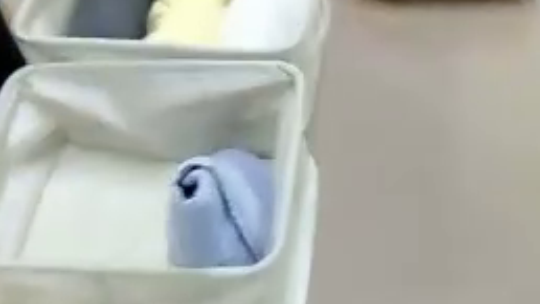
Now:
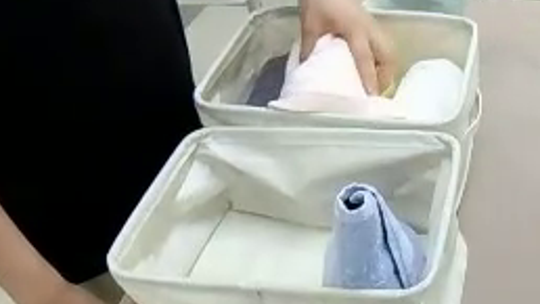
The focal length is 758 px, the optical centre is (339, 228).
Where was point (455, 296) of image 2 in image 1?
[307, 233]
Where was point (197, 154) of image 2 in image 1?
[23, 94]
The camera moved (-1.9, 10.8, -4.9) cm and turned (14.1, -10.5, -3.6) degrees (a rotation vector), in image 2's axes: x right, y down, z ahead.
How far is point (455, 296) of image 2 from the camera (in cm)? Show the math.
Match in image 1: (307, 233)
Lens distortion: small
With the camera's turn undone = (307, 233) rotated by (-14.1, 10.5, 3.6) degrees = (442, 427)
Shift in y = 427 - 296 = 131 px
Pixels from centre = 427 - 228 = 199 px
Depth = (focal length * move down - pixels from centre * move ahead) / shift = (758 * 10.8 - 199 * (-4.9)) / 131 = (8186.4 - (-975.1)) / 131 = 9161.5 / 131 = 69.9 cm
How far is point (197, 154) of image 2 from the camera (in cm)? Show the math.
Match in image 1: (23, 94)
Lens distortion: too large to triangulate
Depth ≈ 76.2 cm
